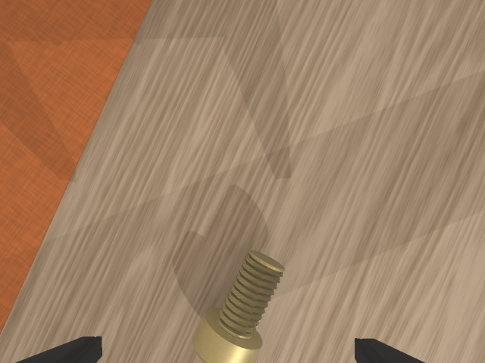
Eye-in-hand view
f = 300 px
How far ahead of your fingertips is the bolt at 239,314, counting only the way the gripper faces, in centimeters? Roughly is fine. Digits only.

2

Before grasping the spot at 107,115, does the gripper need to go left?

yes

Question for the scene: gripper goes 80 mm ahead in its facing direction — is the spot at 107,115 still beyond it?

no

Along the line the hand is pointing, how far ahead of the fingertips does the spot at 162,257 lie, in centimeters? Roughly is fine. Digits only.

5

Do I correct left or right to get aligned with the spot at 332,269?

right

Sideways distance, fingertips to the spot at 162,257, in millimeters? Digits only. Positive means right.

-38

